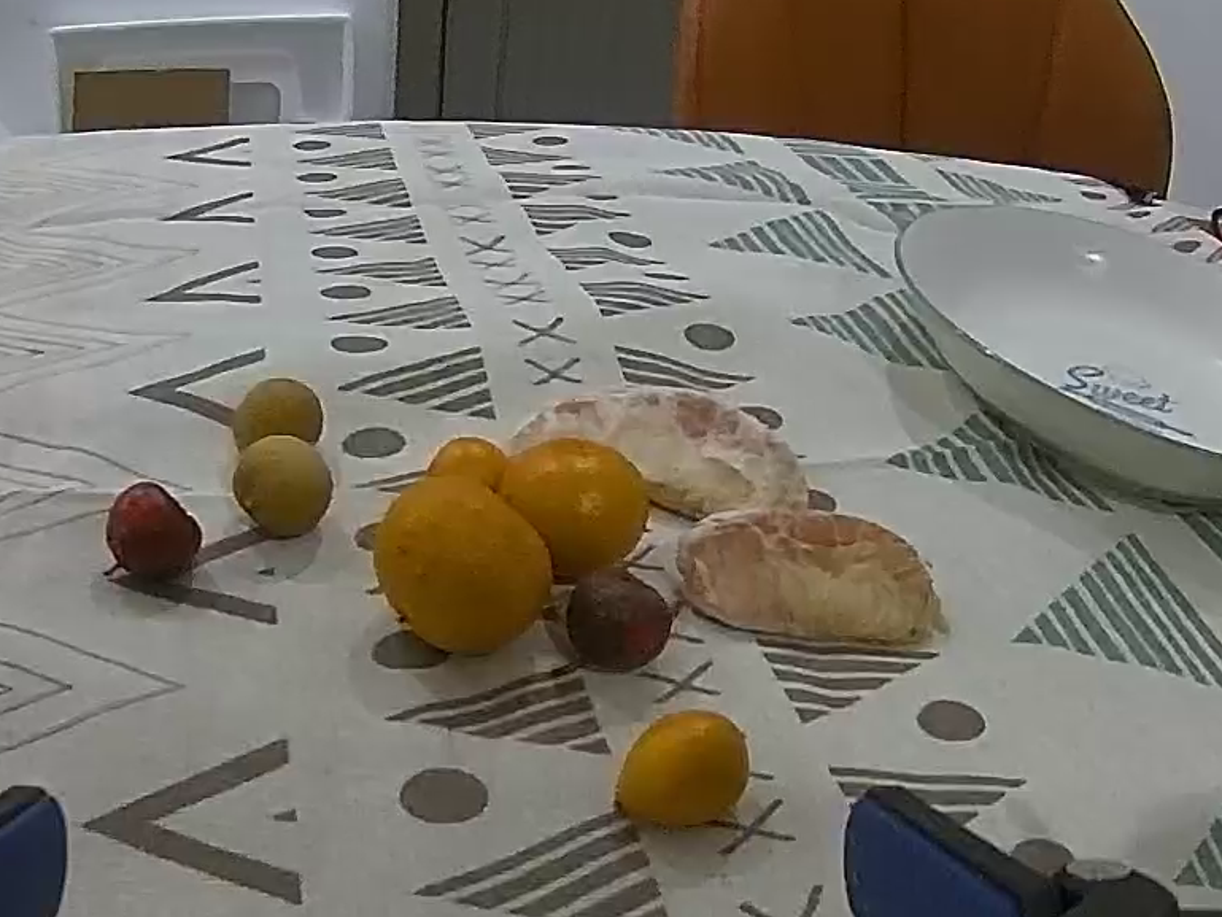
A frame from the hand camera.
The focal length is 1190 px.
- If the camera wanted to lean toward the white bowl located at (x=1129, y=355), which way would it lean, left or right?
- Right.
- Where would the white bowl located at (x=1129, y=355) land, bottom or top, once the image is given a quarter-turn clockwise?
- Bottom.
